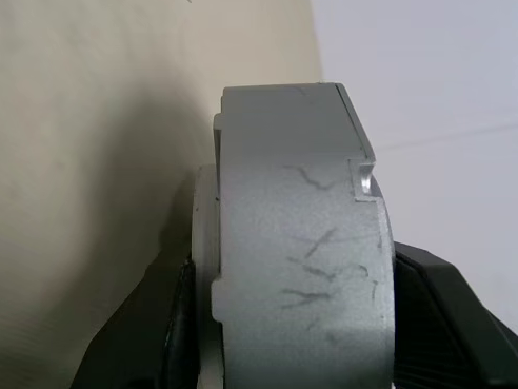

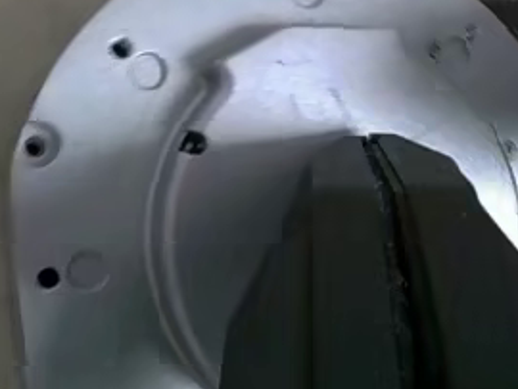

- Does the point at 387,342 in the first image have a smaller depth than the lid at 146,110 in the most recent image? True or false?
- true
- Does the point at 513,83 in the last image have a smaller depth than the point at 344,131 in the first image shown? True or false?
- false
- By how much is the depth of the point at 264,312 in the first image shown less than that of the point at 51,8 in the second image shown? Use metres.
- 0.076 meters
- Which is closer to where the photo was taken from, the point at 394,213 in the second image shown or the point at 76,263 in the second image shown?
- the point at 394,213 in the second image shown
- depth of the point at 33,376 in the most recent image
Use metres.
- 0.105 meters
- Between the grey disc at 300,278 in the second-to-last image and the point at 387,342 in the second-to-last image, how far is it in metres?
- 0.018 meters
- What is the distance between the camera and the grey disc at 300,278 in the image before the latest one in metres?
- 0.067 meters
